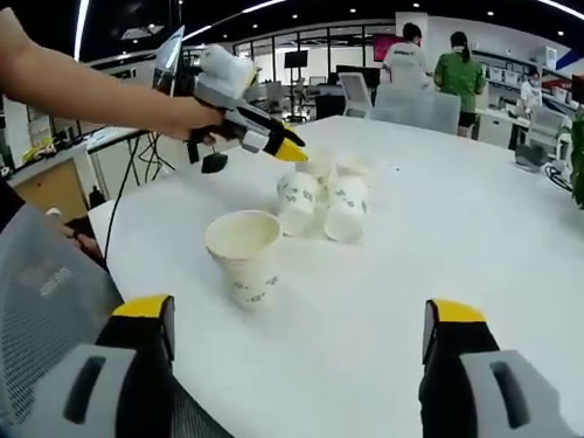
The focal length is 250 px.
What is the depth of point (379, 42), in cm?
263.5
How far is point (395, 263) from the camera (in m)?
0.300
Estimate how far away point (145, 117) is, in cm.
27.4
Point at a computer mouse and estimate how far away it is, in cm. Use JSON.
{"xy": [215, 162], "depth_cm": 62.9}
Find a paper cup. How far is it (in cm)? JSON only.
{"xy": [347, 209], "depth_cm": 33.3}
